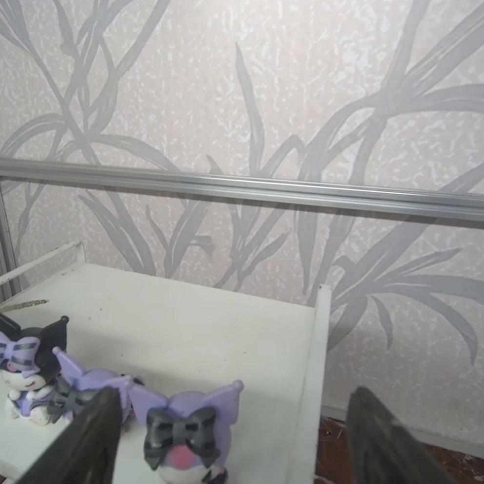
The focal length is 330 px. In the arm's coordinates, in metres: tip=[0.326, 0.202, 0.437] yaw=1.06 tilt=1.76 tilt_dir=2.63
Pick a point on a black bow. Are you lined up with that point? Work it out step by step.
Black bow: at (172, 431)
Where the gripper would land if it went straight down: below the picture
Gap right in the picture ≈ -0.023 m
Gap up in the picture ≈ 0.029 m
Picture right, in the arm's axes = (cos(yaw), sin(yaw)) = (cos(1.06), sin(1.06)) = (0.489, 0.872)
Picture up, in the arm's axes = (-sin(yaw), cos(yaw)) = (-0.872, 0.489)
Move = gap right × picture right + gap up × picture up = -0.023 × (0.489, 0.872) + 0.029 × (-0.872, 0.489) = (-0.037, -0.006) m
New position = tip + move = (0.326, 0.202) + (-0.037, -0.006) = (0.289, 0.196) m
Distance to move = √((-0.037)² + (-0.006)²) = 0.037 m
Lined up (within 0.02 m)? 0.037 ≥ 0.02, so no
